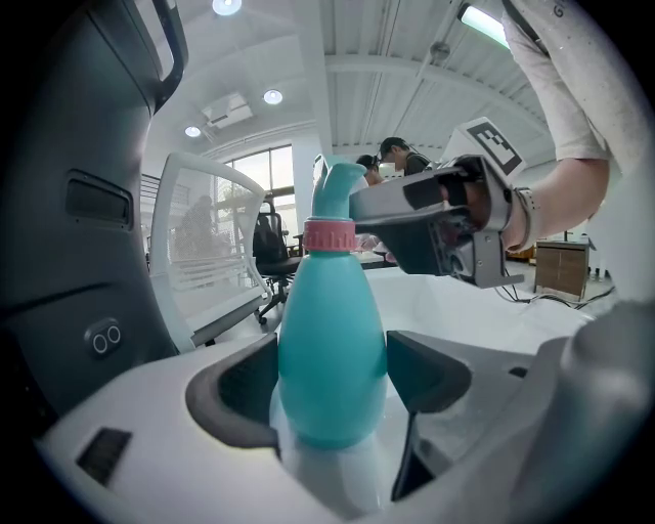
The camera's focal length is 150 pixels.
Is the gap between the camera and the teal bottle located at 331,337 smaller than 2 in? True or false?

false

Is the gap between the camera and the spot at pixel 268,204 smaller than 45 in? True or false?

false

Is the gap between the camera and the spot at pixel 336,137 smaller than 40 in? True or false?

false

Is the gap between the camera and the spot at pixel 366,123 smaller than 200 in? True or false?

true

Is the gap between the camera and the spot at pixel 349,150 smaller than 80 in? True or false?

false

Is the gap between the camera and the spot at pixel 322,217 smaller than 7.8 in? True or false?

true

